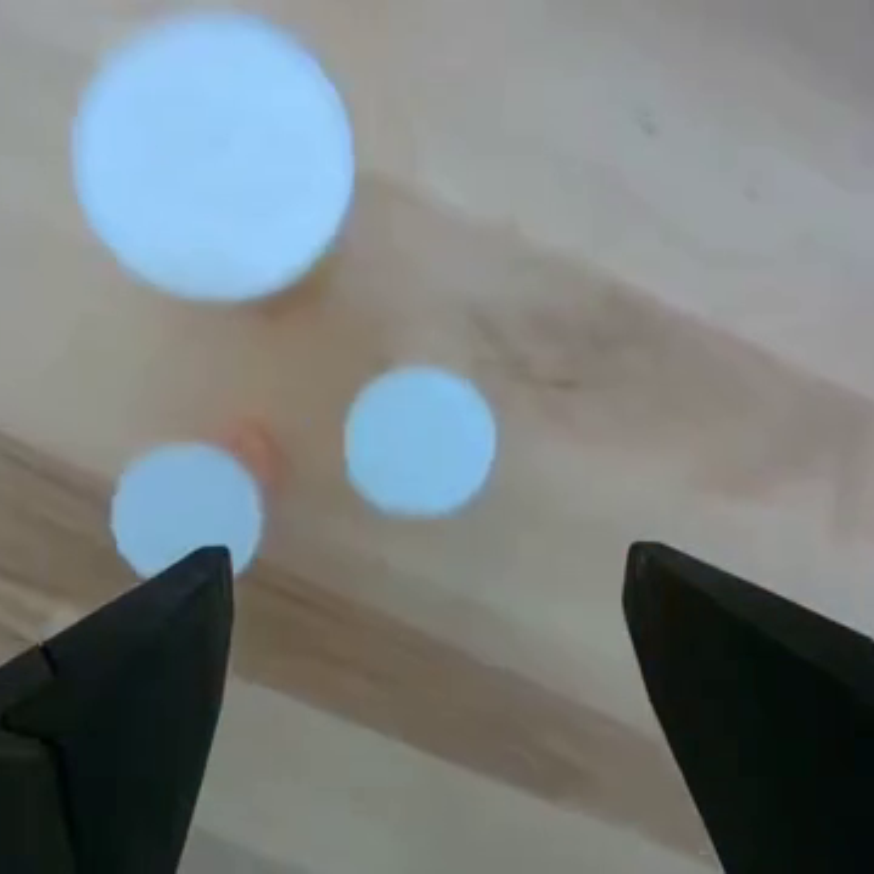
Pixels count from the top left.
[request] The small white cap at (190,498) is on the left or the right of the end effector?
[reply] left
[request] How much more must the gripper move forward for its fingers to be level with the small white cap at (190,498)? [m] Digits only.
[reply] 0.031
